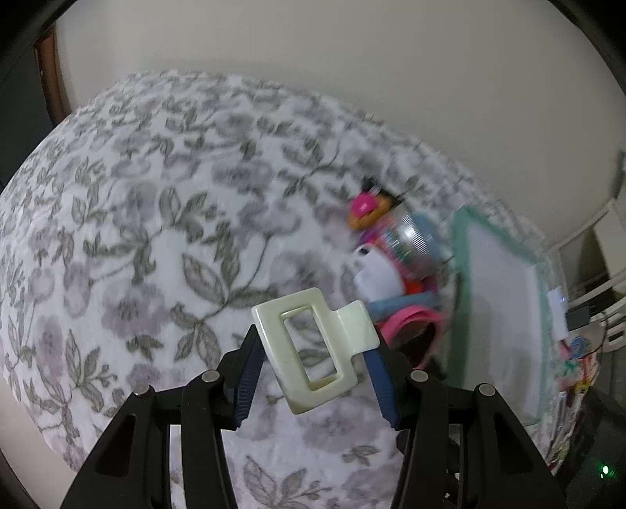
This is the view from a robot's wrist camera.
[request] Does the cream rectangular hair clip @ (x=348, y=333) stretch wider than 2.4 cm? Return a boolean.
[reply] True
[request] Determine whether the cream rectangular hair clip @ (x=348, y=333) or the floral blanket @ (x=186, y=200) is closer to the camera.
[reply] cream rectangular hair clip
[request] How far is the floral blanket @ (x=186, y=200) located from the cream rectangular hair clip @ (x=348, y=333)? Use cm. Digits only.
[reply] 22.0
